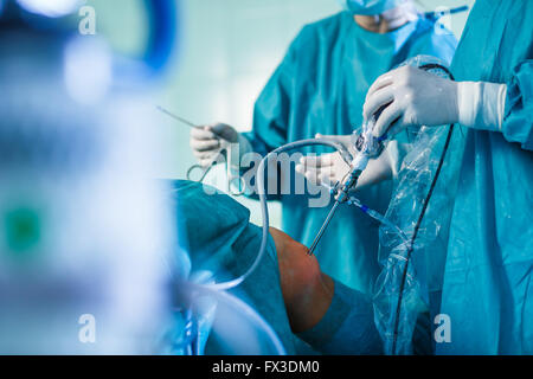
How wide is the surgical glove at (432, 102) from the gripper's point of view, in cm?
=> 8.1 cm
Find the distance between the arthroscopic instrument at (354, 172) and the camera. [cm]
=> 103.9 cm
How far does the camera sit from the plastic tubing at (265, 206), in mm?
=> 970 mm
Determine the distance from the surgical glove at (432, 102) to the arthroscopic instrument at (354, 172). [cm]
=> 17.1 cm
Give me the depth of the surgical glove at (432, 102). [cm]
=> 105.8 cm
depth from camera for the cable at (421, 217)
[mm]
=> 1084 mm
